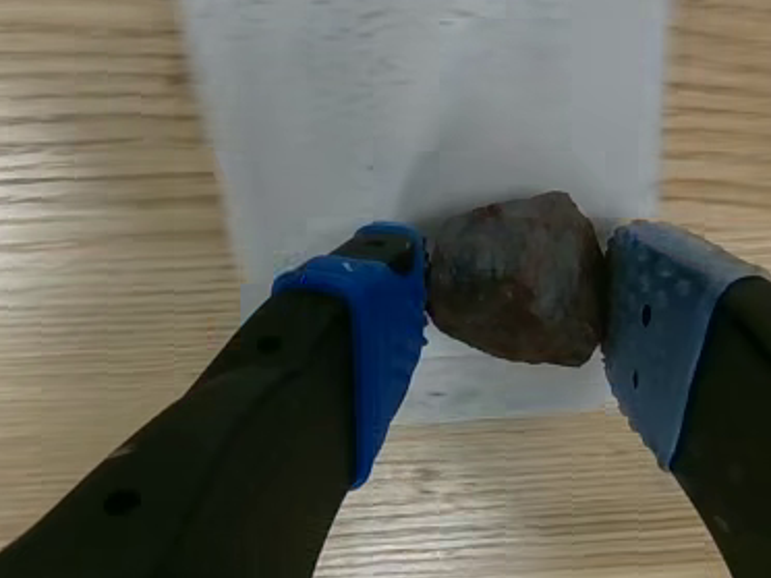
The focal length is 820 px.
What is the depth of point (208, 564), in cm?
7.7
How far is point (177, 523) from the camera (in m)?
0.073
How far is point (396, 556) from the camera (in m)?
0.173
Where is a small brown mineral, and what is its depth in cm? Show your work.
Position in the image: (515, 266)
Endpoints: (430, 278), (604, 278)
Apparent size = 604 − 430 = 174 px
Real size ≈ 2.9 cm
Distance = focal length × real size ÷ apparent size = 820 × 2.9 ÷ 174 = 13.7 cm
